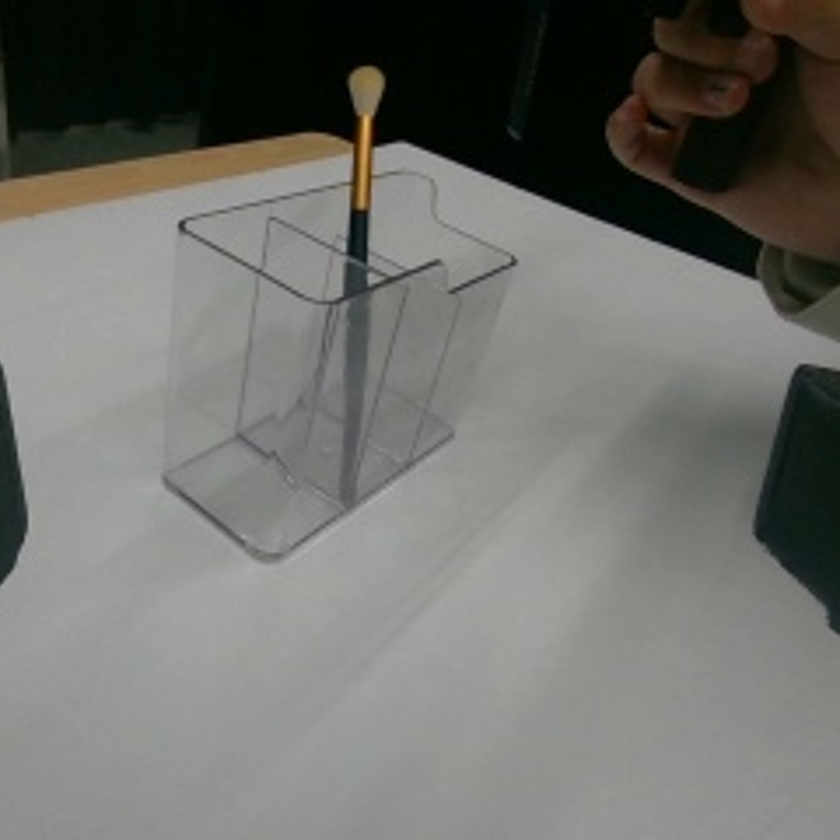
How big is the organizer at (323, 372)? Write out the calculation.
Actual size ≈ 12.7 cm
Opposite edges: (329, 523), (348, 188)
Apparent size = √((348 − 329)² + (523 − 188)²) = 336 px
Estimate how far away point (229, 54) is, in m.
1.497
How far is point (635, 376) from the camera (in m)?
0.430
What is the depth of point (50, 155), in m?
2.414
